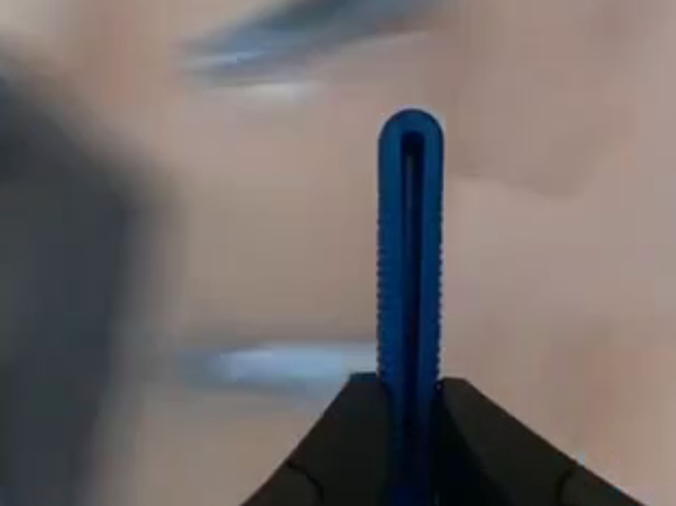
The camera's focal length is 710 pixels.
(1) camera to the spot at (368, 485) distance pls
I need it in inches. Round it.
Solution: about 3 inches
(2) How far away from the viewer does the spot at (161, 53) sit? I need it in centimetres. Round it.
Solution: about 24 centimetres
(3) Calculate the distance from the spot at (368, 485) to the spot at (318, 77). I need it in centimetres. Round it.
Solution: about 18 centimetres
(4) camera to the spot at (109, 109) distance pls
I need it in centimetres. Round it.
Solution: about 24 centimetres
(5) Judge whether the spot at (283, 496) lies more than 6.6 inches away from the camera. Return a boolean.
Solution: false
